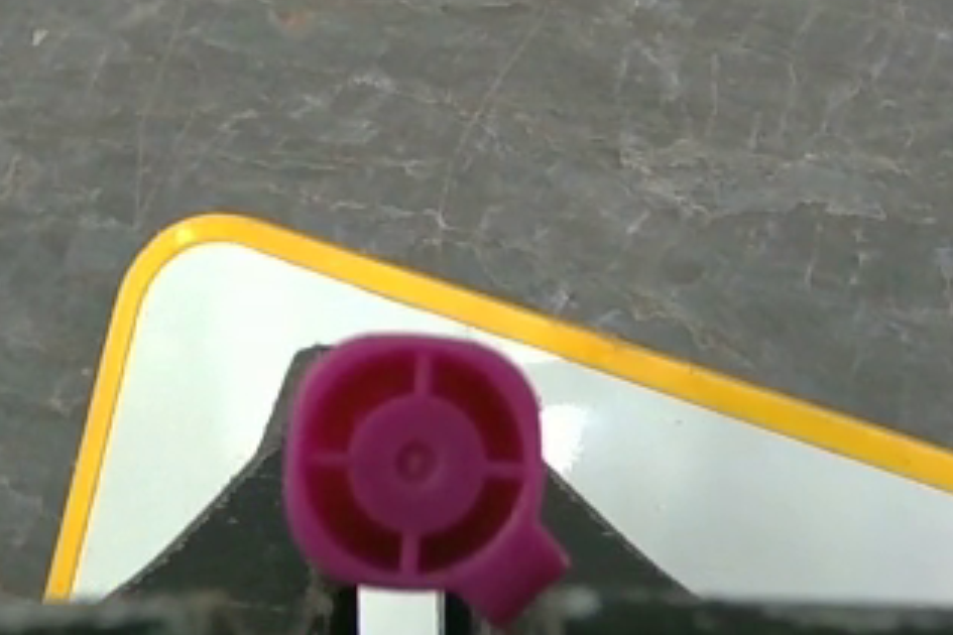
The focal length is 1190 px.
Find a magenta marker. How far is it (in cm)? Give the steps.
Position in the image: (415, 476)
Opposite edges: (285, 480), (543, 480)
Size in pixels = 543 − 285 = 258 px
True size ≈ 1.5 cm
Distance from the camera = focal length × true size ÷ size in pixels = 1190 × 1.5 ÷ 258 = 6.9 cm
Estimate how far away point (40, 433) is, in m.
0.430
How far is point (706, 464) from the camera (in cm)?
19.5
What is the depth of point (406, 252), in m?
0.444
